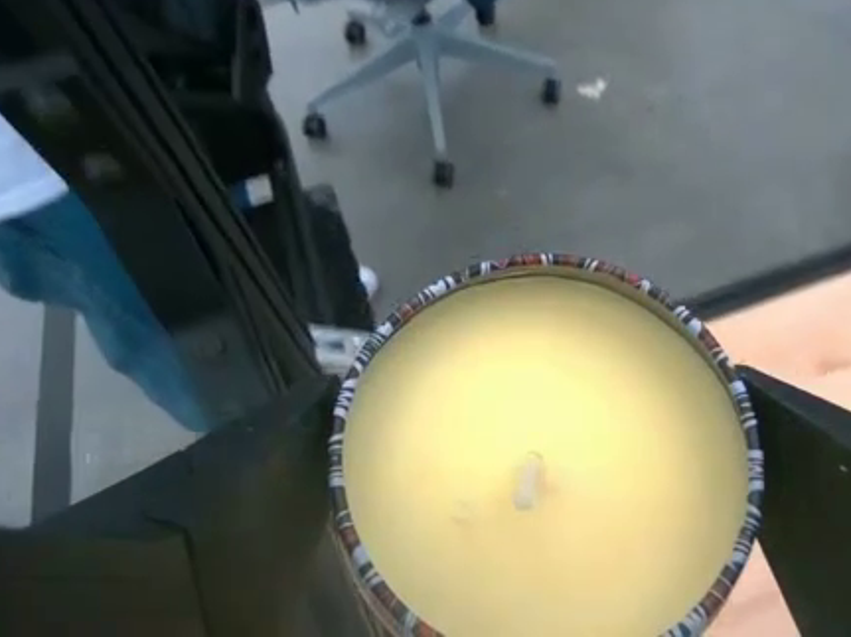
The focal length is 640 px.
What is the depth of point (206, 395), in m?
0.185
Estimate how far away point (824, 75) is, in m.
1.708
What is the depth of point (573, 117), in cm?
168.5
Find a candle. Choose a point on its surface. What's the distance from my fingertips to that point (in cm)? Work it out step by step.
Where the fingertips would meet: pixel (536, 395), depth ≈ 10.9 cm
Candle: pixel (543, 462), depth ≈ 9.7 cm
Forward = object depth − fingertip depth = 9.7 − 10.9 = -1.2 cm
Right of the fingertips ≈ 0.0 cm
Down from the fingertips ≈ 0.8 cm
Distance = √(forward² + right² + down²) = √((-1.2)² + 0.0² + 0.8²) = 1.4 cm
